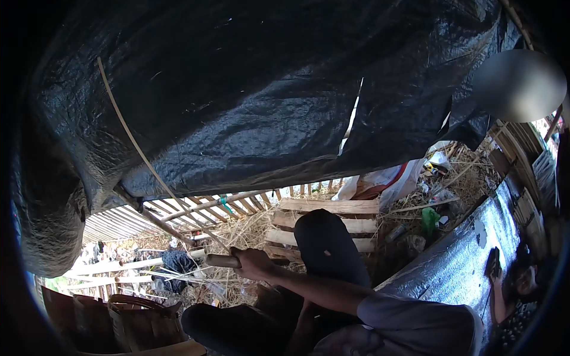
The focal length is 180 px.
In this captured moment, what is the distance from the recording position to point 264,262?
0.413 metres

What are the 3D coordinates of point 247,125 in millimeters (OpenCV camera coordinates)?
(-105, -143, 484)

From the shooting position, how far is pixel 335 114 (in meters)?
0.420

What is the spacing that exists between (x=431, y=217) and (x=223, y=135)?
1350mm

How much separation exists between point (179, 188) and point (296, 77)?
59.2cm

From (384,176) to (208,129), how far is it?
0.943 metres

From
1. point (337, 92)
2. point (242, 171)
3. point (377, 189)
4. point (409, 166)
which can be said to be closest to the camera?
point (337, 92)

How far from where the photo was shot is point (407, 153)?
663mm

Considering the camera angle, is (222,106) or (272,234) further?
(272,234)

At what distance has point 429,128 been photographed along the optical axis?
52.6 centimetres

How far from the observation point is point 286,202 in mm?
1111

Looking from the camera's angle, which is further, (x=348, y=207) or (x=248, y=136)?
(x=348, y=207)

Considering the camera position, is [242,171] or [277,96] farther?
[242,171]

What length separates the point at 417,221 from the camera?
1088 millimetres

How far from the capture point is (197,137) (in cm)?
53.4

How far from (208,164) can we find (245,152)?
0.143m

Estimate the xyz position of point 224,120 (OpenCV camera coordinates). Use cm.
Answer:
(-17.7, -16.6, 49.6)

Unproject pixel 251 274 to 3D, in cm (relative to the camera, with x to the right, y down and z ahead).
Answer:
(-8.1, 23.2, 39.2)

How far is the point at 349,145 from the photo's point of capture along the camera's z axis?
19.26 inches

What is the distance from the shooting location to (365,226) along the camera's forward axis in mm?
876

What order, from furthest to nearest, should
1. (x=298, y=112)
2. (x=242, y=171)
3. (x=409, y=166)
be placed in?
(x=409, y=166)
(x=242, y=171)
(x=298, y=112)

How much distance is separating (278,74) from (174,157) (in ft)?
1.535

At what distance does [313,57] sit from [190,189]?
617 mm
